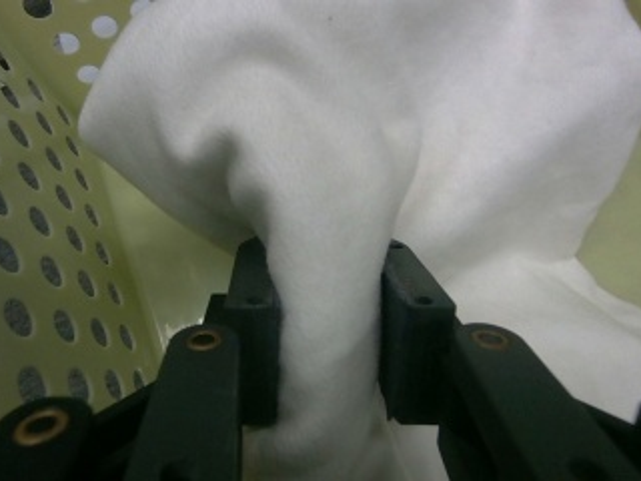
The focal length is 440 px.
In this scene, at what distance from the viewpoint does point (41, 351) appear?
88mm

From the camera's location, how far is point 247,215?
8.8 centimetres

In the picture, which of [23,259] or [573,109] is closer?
[23,259]

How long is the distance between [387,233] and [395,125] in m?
0.028

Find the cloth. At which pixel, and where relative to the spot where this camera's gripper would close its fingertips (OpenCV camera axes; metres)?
(379, 121), offset (0.013, -0.033, -0.019)

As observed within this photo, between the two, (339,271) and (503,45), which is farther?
(503,45)

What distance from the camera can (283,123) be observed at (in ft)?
0.256

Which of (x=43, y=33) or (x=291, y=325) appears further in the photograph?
(x=43, y=33)

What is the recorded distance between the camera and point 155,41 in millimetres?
77

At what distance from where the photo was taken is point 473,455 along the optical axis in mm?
63

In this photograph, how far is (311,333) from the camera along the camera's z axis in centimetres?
7.8

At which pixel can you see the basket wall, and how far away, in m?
[11, 201], 0.100 m

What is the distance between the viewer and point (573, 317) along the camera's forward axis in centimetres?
12.7

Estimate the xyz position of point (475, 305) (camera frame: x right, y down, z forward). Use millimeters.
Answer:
(46, 19, 133)

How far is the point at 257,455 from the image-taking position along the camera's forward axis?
0.267 feet

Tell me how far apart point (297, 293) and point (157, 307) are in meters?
0.092

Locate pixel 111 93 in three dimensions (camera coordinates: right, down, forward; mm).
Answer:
(-41, -29, 82)

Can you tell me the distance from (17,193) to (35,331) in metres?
0.039

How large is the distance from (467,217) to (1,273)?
0.110 metres
